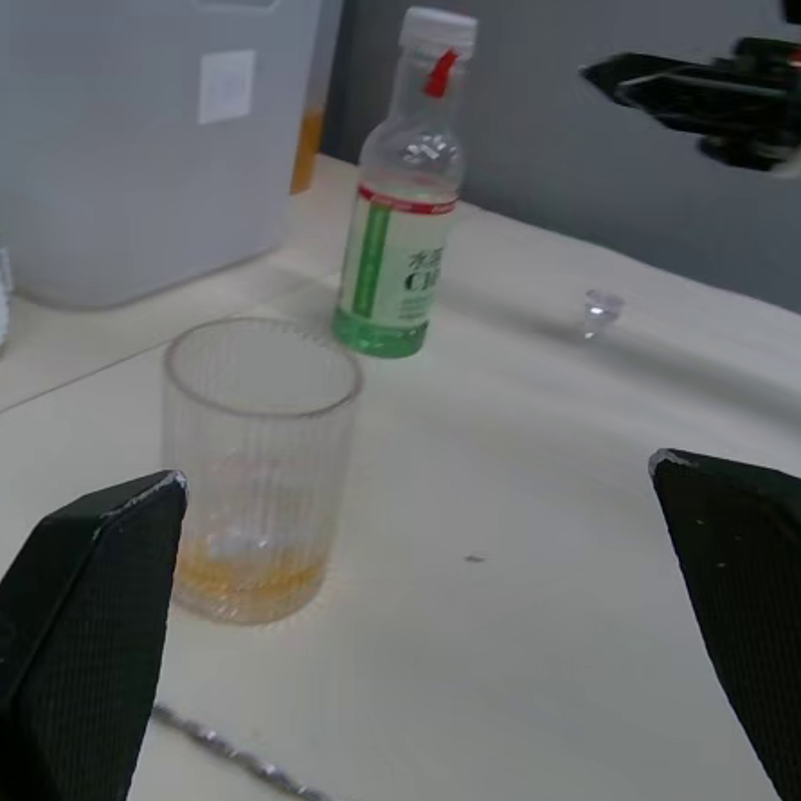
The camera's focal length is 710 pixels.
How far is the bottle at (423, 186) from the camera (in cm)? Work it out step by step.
Actual size: about 6.1 cm
Edges: (360, 172), (458, 195)
Size in pixels = sqrt((458 - 360)^2 + (195 - 172)^2) = 101 px
Distance = focal length * actual size / size in pixels = 710 * 6.1 / 101 = 42.9 cm
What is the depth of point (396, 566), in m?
0.31
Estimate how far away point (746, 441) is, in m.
0.45
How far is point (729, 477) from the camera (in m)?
0.08
